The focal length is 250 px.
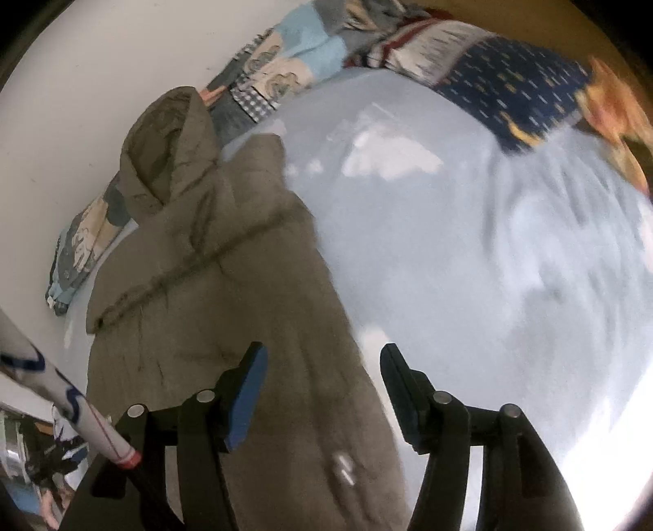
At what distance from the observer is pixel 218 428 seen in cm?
6.2

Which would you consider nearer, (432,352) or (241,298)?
(432,352)

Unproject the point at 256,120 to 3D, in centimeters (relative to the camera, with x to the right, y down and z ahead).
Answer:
(-16.3, -40.0, 51.5)

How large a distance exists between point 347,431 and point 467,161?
1.012 feet

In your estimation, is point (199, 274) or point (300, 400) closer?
point (300, 400)

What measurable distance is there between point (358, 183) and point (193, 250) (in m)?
0.211

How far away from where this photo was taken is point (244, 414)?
74mm

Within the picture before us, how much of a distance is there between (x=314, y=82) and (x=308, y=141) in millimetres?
291

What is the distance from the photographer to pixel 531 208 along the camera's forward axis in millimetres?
182

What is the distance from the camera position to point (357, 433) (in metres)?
0.136

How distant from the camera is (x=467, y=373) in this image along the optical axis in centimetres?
15.3

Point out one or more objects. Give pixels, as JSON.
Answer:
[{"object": "patterned pillows", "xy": [286, 61]}]

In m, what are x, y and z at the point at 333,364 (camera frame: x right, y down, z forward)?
(0.007, 0.055, 0.162)

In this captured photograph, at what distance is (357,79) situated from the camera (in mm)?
470

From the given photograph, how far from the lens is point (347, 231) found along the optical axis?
25.5 cm

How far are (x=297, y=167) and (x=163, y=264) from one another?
236 millimetres

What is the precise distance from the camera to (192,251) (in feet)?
0.863

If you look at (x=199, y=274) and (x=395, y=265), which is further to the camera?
(x=199, y=274)
